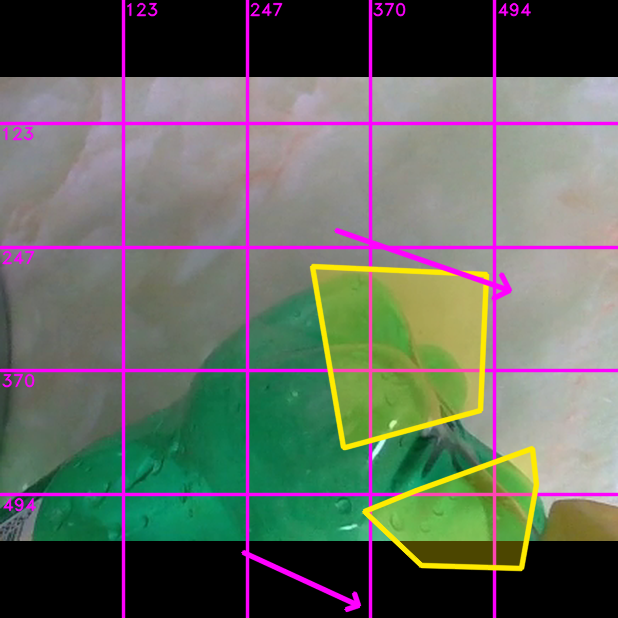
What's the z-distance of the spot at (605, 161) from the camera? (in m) 0.131
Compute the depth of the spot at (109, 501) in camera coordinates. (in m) 0.081
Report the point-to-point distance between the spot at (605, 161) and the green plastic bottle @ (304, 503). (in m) 0.107
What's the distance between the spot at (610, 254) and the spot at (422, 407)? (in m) 0.081
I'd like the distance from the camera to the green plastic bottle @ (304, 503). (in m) 0.072
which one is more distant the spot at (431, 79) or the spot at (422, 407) spot at (431, 79)
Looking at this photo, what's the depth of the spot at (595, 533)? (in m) 0.081
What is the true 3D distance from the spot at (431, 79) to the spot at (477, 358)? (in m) 0.066
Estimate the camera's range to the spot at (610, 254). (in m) 0.132
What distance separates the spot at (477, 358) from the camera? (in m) 0.134
